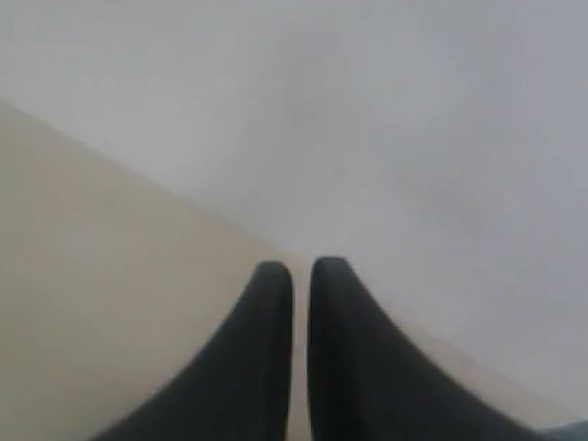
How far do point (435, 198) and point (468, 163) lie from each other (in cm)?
5.1

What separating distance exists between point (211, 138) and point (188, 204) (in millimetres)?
76

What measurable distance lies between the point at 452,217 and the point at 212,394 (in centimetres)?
68.2

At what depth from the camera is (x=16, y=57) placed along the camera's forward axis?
23.64 inches

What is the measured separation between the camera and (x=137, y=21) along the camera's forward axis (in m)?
0.59

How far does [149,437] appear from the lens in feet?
0.22

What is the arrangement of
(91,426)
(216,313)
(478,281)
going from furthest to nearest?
1. (478,281)
2. (216,313)
3. (91,426)

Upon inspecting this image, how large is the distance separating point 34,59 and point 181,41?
13.0cm

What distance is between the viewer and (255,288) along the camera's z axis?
10.2 centimetres

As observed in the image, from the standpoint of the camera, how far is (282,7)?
23.58 inches

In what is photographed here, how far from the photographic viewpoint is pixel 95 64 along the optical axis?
0.61 m

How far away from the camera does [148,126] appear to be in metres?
0.65

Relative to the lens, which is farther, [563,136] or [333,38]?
[563,136]

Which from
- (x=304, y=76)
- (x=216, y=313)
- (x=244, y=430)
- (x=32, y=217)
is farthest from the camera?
(x=304, y=76)

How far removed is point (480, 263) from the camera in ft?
2.52

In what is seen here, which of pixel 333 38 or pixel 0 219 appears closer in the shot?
pixel 0 219

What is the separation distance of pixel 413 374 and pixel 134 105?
58.9 centimetres

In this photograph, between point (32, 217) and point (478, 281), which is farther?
point (478, 281)

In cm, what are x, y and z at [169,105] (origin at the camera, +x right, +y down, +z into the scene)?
(-11.7, -10.8, 63.7)

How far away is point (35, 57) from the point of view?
60.2 centimetres

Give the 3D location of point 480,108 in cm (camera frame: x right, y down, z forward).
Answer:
(18.3, -11.0, 66.8)

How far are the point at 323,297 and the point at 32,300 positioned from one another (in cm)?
38.9

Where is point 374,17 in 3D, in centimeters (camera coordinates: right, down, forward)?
(7.3, -18.5, 61.1)
